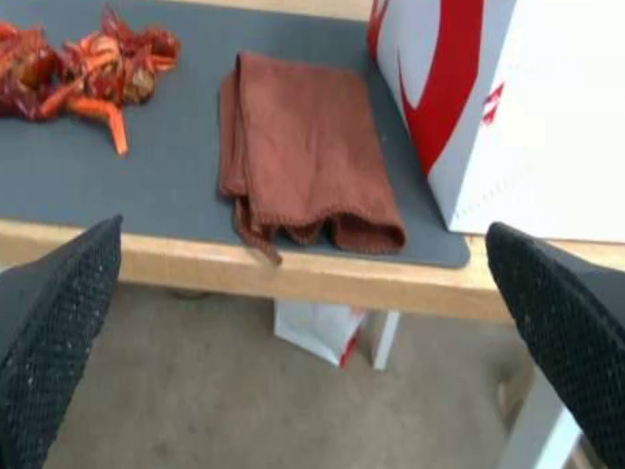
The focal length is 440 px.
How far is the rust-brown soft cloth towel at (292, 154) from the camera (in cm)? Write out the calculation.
Real size ≈ 12.9 cm
Edges: (220, 161), (379, 146)
Size in the image = √((379 - 220)² + (161 - 146)²) = 160 px
Distance from the camera = focal length · real size / size in the image = 440 · 12.9 / 160 = 35.5 cm
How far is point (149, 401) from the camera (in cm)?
104.1
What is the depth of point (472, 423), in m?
1.06
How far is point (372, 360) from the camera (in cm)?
114.8
